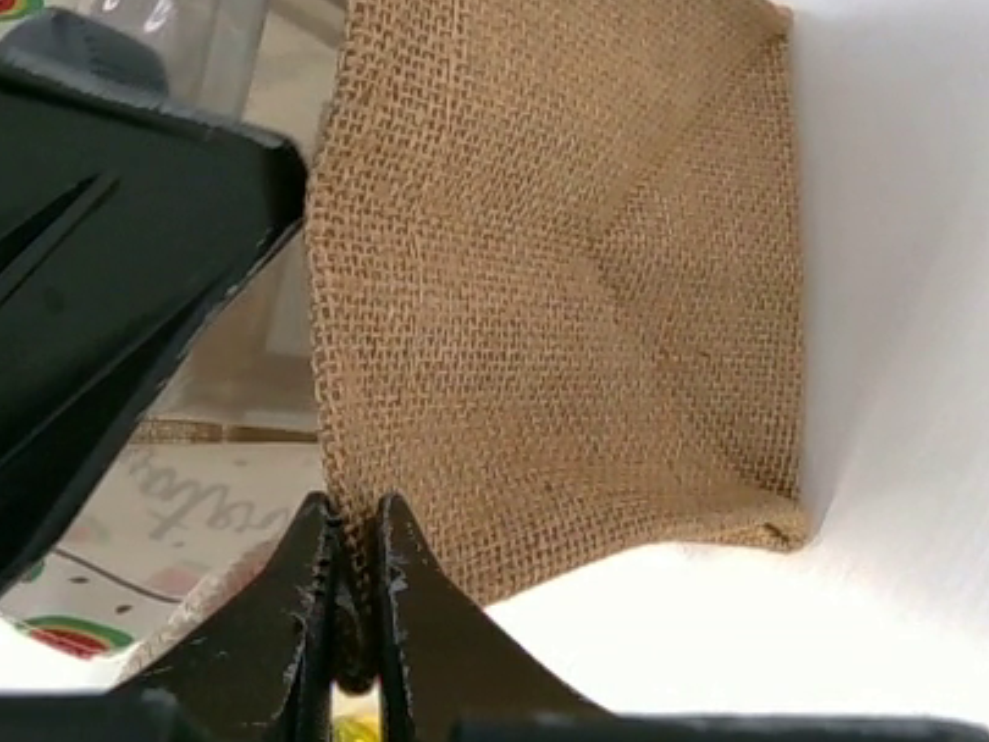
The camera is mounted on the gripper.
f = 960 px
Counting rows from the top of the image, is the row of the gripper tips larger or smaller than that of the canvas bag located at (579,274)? The row number is larger for the gripper tips.
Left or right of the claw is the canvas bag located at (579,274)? The canvas bag located at (579,274)? right.
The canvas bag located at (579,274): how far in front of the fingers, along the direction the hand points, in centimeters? 6.6 cm more.
